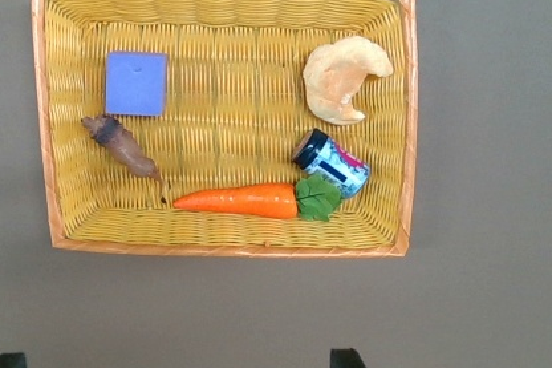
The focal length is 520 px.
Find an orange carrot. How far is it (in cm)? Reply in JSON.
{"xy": [239, 201], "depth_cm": 58.7}
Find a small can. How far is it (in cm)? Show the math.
Position in the image: (332, 164)
Endpoints: (301, 142), (360, 188)
Apparent size = √((360 − 301)² + (188 − 142)²) = 75 px
Actual size ≈ 8.1 cm
Distance = focal length × actual size ÷ apparent size = 520 × 8.1 ÷ 75 = 56.2 cm
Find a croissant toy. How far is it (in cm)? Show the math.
Position in the image: (345, 75)
Endpoints: (317, 118), (366, 38)
Apparent size = √((366 − 317)² + (118 − 38)²) = 94 px
Actual size ≈ 9.6 cm
Distance = focal length × actual size ÷ apparent size = 520 × 9.6 ÷ 94 = 53.1 cm
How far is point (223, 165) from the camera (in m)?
0.604
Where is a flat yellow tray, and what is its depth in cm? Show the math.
Position in the image: (392, 116)
Endpoints: (40, 118), (416, 121)
Apparent size = √((416 − 40)² + (121 − 118)²) = 376 px
Actual size ≈ 39.2 cm
Distance = focal length × actual size ÷ apparent size = 520 × 39.2 ÷ 376 = 54.2 cm
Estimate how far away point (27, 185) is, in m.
0.616
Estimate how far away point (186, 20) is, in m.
0.568
